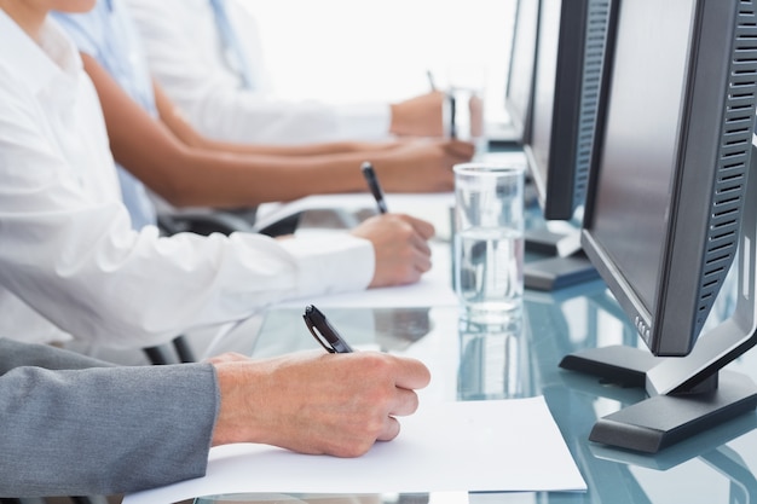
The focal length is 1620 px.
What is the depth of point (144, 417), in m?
1.117
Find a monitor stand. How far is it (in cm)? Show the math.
Location: (556, 260)
Edges: (526, 250), (599, 276)
Span in pixels = √((599 - 526)² + (276 - 250)²) = 77 px
True span ≈ 7.3 cm
Depth = focal length · true span / span in pixels = 1620 · 7.3 / 77 = 153.6 cm
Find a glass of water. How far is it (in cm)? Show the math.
Location: (489, 242)
Edges: (487, 163), (490, 323)
Span in pixels = √((490 - 487)² + (323 - 163)²) = 160 px
True span ≈ 13.9 cm
Depth = focal length · true span / span in pixels = 1620 · 13.9 / 160 = 140.7 cm
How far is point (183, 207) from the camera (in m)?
2.067
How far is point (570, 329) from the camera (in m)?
1.378
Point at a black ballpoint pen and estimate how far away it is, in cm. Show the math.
Location: (374, 186)
Edges: (364, 162), (385, 213)
Span in pixels = √((385 - 364)² + (213 - 162)²) = 55 px
True span ≈ 5.5 cm
Depth = focal length · true span / span in pixels = 1620 · 5.5 / 55 = 162.0 cm
